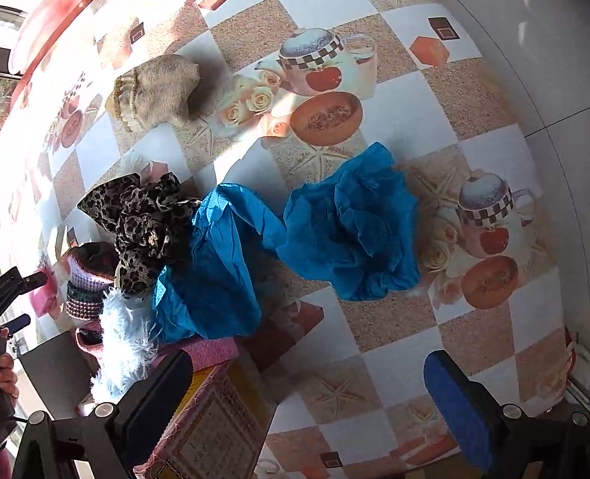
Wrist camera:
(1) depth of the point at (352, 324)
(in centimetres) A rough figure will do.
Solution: 20 cm
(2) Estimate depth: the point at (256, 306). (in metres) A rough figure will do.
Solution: 0.19 m
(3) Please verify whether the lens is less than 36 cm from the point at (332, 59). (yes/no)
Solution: yes
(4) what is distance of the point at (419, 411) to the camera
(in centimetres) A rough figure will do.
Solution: 19 cm
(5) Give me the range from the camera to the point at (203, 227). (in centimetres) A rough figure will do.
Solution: 19 cm
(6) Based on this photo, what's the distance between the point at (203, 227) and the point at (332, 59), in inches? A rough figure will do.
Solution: 6 in
